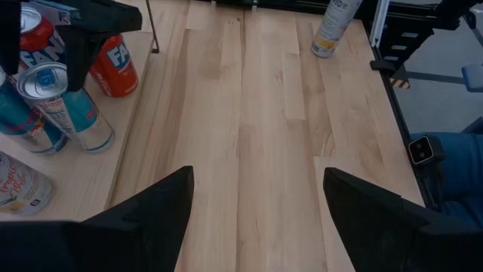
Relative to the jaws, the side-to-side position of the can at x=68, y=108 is 8 in to the left.
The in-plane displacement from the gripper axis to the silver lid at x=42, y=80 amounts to 9 in to the left and 1 in up.
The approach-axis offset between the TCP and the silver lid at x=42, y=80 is 7 in.
